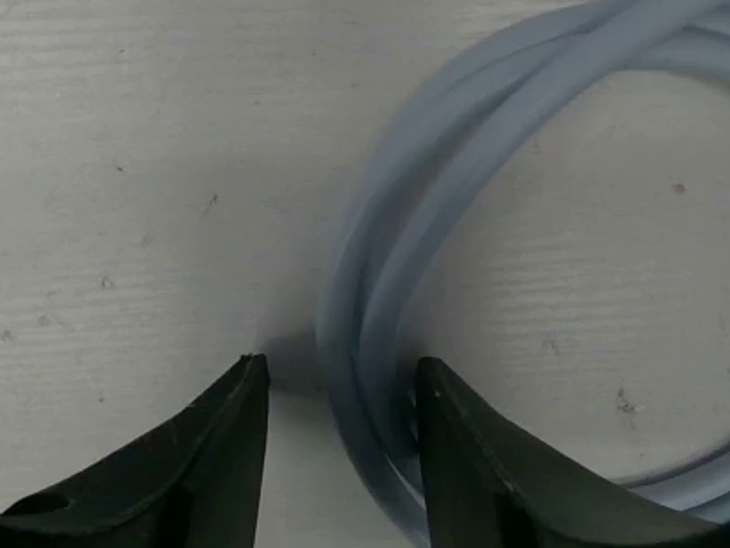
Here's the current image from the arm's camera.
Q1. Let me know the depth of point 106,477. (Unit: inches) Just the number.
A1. 3.2

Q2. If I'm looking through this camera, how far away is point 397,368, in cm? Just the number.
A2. 15.0

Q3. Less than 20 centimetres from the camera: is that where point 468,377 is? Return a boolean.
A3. True

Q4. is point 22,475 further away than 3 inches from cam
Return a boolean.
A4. True

